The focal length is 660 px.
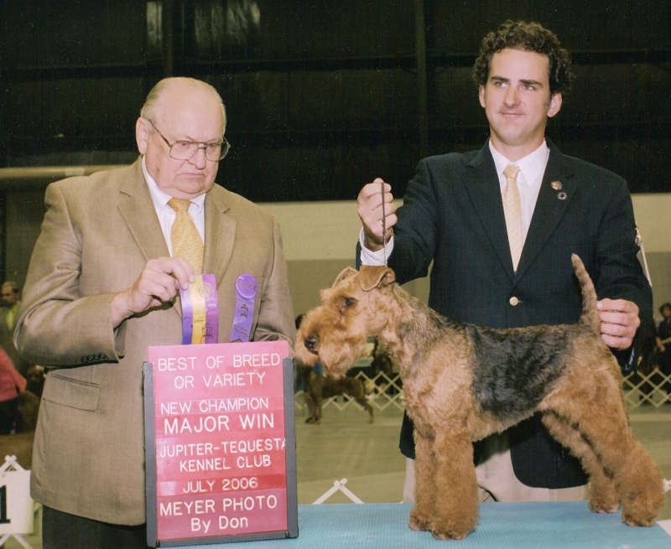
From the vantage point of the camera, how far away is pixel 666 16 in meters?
4.60

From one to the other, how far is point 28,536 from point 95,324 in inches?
132

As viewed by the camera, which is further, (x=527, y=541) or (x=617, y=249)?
(x=617, y=249)

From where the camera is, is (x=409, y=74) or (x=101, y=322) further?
(x=409, y=74)

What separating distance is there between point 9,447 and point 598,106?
16.0ft

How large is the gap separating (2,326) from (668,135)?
5621 millimetres

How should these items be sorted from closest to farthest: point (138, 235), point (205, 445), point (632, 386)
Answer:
point (205, 445)
point (138, 235)
point (632, 386)

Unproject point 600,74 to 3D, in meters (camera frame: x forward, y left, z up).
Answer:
(4.62, -1.87, 1.41)

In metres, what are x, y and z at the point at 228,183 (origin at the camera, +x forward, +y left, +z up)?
(4.66, 0.76, 0.64)

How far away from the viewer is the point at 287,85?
15.4 ft

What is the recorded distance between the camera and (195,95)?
1767 millimetres

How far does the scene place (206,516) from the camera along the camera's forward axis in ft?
4.81

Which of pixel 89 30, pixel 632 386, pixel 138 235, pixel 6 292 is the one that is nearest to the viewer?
pixel 138 235

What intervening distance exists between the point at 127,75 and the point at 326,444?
13.3ft

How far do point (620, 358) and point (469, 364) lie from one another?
536mm

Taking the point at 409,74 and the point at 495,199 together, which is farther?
the point at 409,74

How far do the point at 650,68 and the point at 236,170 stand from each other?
3092 mm

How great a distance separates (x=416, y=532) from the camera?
1.61 m

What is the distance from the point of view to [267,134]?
4727mm

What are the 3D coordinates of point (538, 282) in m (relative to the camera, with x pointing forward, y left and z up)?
(1.84, -0.57, -0.02)

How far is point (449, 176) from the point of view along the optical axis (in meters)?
2.00

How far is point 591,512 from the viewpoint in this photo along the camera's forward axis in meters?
1.74

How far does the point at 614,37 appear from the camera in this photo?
4.47 meters
